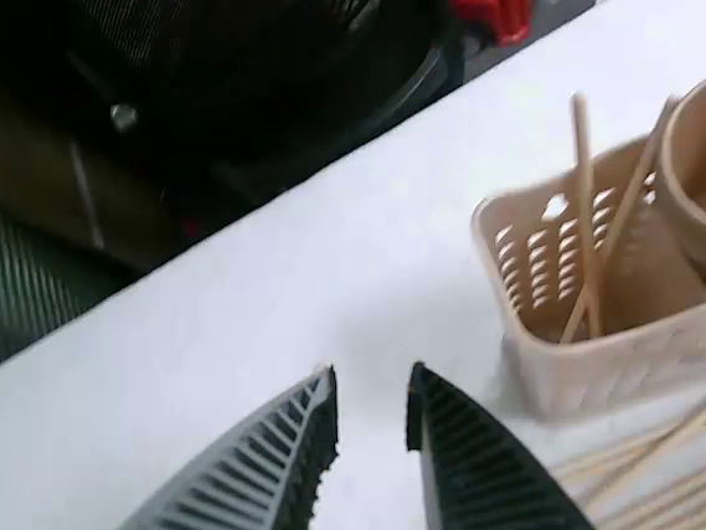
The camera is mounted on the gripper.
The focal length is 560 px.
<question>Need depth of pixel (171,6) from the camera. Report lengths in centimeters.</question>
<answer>62.0 cm</answer>
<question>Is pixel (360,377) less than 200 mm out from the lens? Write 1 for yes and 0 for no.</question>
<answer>0</answer>
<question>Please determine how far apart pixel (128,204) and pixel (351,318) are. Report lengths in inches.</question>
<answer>39.2 in</answer>
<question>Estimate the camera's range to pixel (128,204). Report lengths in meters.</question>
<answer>1.251 m</answer>
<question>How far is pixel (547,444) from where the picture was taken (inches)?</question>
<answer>12.8 in</answer>
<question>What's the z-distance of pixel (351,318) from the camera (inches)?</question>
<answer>15.8 in</answer>
